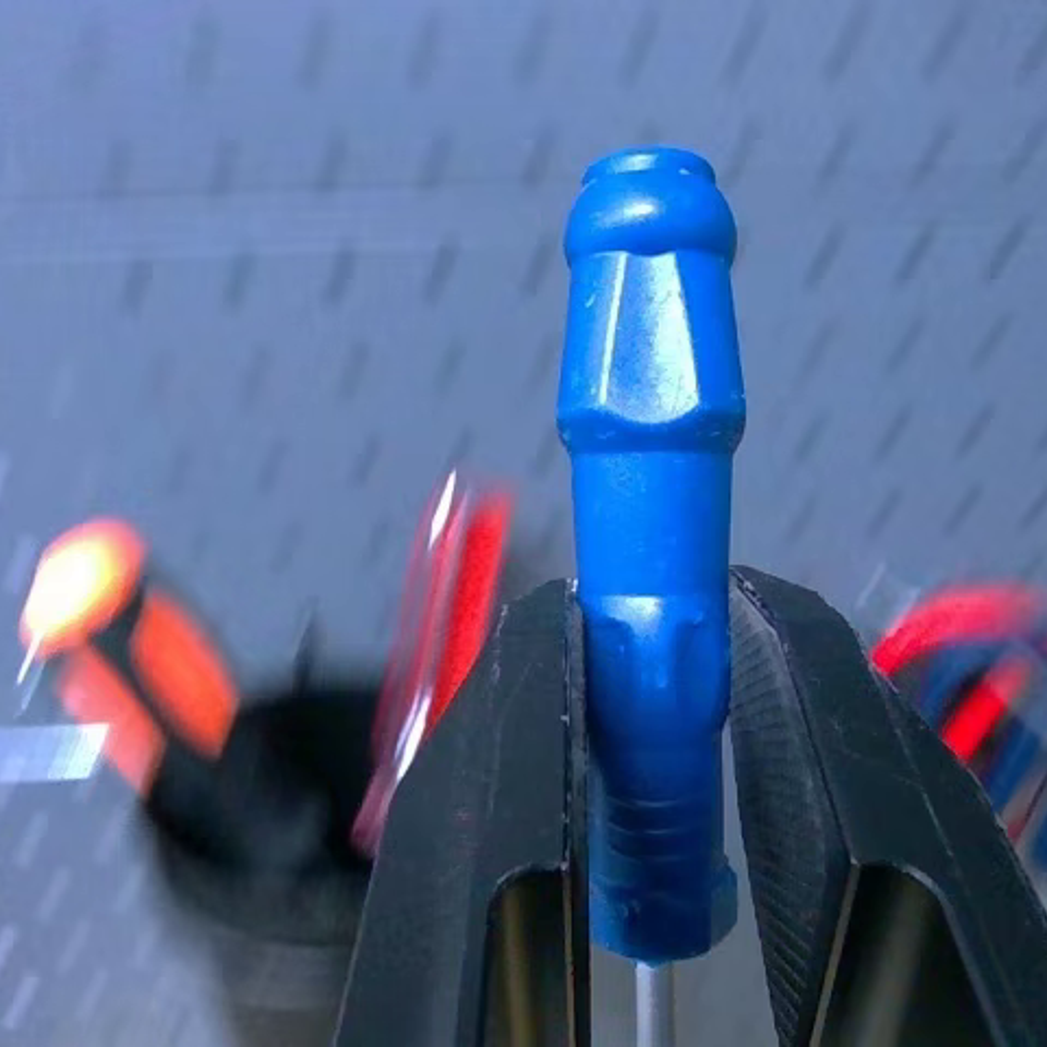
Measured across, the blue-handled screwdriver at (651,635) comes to 16 mm.
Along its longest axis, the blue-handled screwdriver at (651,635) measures 94 mm.
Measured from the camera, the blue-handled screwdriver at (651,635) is 90 mm away.
